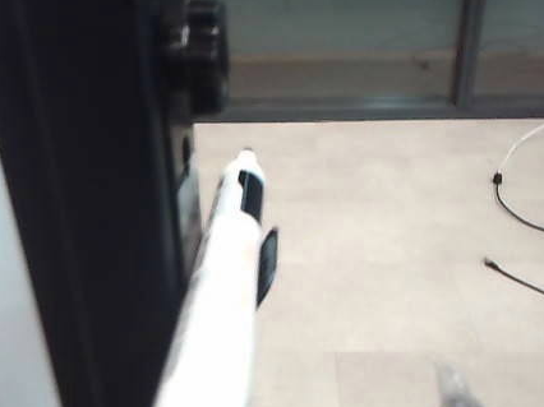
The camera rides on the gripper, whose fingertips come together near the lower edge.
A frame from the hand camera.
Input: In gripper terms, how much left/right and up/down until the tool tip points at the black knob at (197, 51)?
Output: 0.2 in left / 1.8 in up.
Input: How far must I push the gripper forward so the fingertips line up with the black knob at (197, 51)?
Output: ~1.7 in.
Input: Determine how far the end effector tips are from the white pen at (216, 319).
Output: ~0.8 in.
